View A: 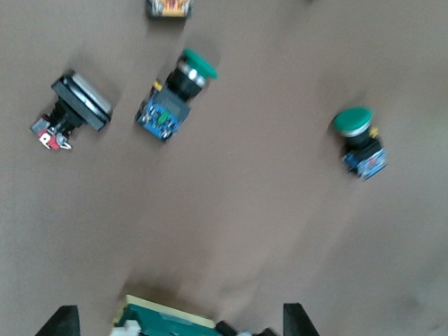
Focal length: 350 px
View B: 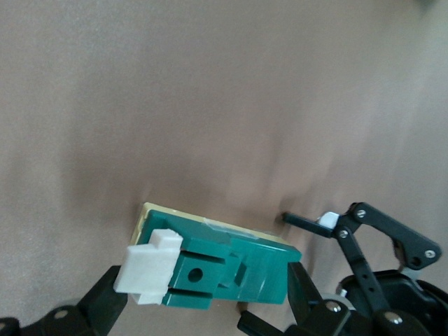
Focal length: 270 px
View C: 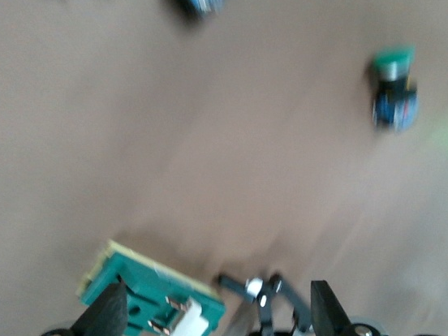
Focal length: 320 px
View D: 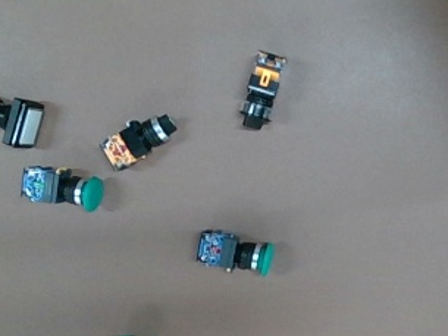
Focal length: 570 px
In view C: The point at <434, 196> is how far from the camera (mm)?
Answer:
approximately 427 mm
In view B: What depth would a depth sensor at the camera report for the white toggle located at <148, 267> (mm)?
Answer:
approximately 140 mm
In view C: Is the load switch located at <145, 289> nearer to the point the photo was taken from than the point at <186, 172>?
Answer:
yep
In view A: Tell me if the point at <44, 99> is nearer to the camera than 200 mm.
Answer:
nope
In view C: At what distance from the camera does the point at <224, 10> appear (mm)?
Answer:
approximately 245 mm
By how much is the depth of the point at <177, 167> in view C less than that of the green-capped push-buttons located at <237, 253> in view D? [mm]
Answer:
348 mm
